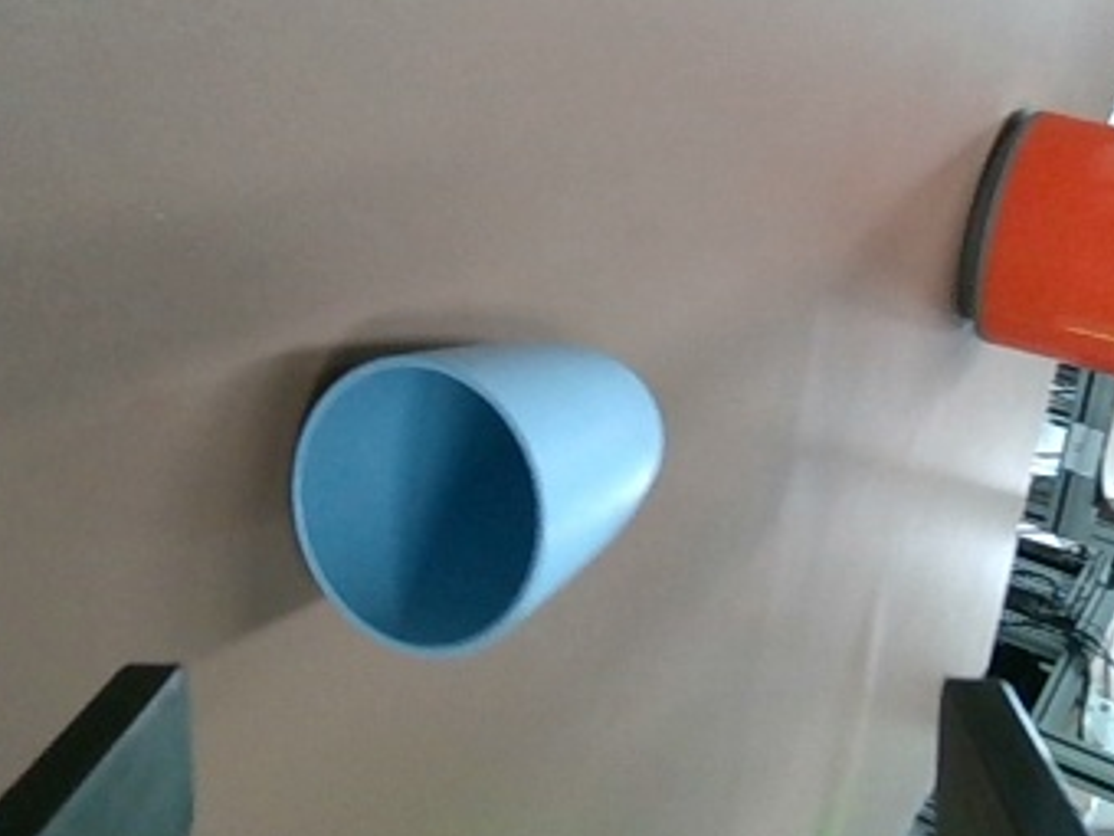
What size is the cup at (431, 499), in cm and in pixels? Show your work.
True span ≈ 10.1 cm
Opposite edges: (289, 499), (643, 499)
Span in pixels = 643 − 289 = 354 px
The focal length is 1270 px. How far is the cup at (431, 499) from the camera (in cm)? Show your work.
Distance from the camera = focal length × true span ÷ span in pixels = 1270 × 10.1 ÷ 354 = 36.2 cm
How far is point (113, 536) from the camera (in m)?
0.290
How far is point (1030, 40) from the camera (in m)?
0.920
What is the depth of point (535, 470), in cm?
30.9
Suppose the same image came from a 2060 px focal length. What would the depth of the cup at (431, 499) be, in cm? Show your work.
Distance from the camera = focal length × true span ÷ span in pixels = 2060 × 10.1 ÷ 354 = 58.8 cm
